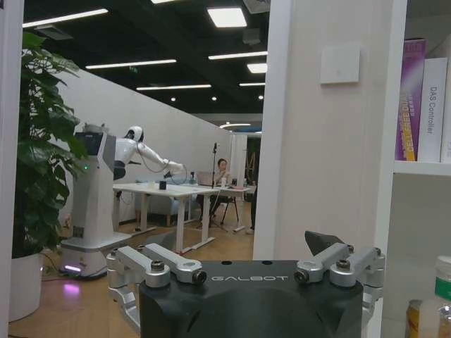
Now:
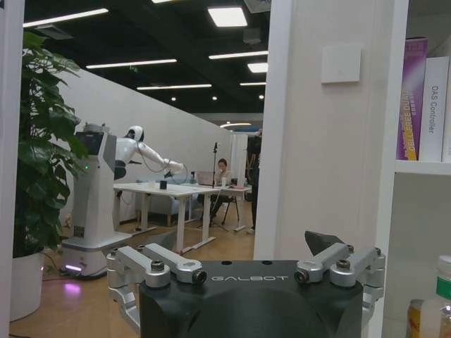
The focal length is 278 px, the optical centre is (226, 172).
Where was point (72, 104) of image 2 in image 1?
[71, 104]
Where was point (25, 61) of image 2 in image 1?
[25, 61]
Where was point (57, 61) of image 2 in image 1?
[56, 61]
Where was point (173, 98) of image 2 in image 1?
[173, 99]
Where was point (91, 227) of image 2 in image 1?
[91, 227]
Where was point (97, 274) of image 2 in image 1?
[97, 274]
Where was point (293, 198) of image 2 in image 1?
[292, 198]
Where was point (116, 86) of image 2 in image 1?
[116, 86]
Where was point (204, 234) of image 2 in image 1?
[203, 234]
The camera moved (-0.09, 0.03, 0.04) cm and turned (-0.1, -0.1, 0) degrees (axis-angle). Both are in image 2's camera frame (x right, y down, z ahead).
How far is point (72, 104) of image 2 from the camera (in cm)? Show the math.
In image 1: (71, 104)
Lens distortion: small
Without the rotation = (71, 104) rotated by (0.1, 0.1, 0) degrees = (72, 104)
Parallax in x = 72 - 72 = 0 px, too small to triangulate
Estimated depth ≈ 359.3 cm
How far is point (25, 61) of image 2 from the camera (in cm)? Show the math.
In image 1: (25, 61)
Lens distortion: small
Without the rotation = (25, 61) rotated by (0.1, 0.1, 0) degrees = (26, 61)
Parallax in x = 26 - 25 = 1 px, too small to triangulate
Estimated depth ≈ 172.2 cm
